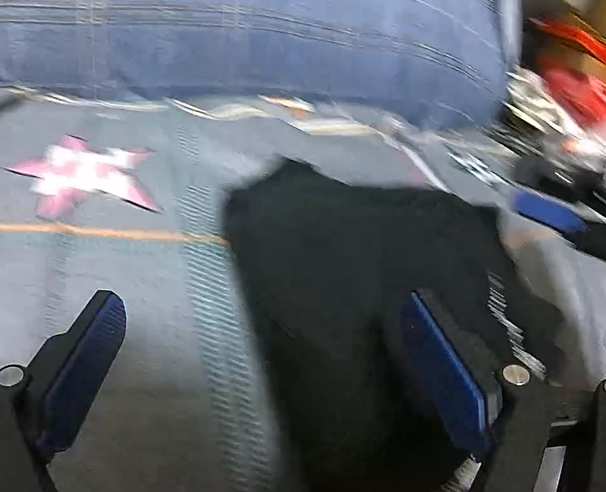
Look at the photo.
depth at point (153, 102): 37.4 centimeters
depth at point (101, 168): 23.3 centimeters
depth at point (14, 146): 22.0 centimeters
depth at point (592, 228): 23.4 centimeters
depth at point (275, 74): 44.4 centimeters
depth at point (464, 422): 7.4 centimeters
estimated depth of point (152, 180): 24.2 centimeters
